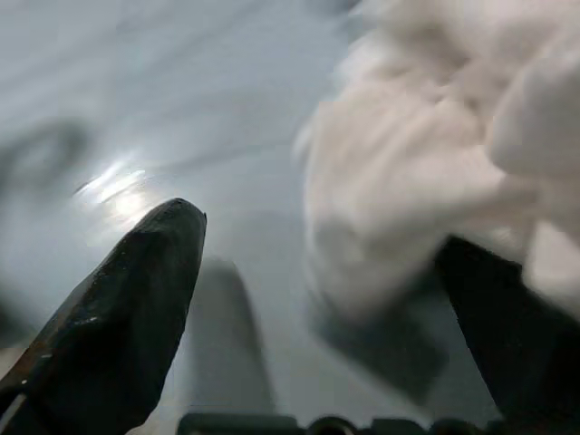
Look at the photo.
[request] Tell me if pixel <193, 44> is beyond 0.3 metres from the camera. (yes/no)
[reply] no
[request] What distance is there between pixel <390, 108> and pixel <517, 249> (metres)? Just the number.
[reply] 0.035
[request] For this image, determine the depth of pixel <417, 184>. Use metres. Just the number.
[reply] 0.062
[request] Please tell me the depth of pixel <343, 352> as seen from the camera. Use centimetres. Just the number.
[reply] 9.2
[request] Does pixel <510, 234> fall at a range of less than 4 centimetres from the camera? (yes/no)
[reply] no
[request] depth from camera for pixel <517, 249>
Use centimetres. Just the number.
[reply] 6.0
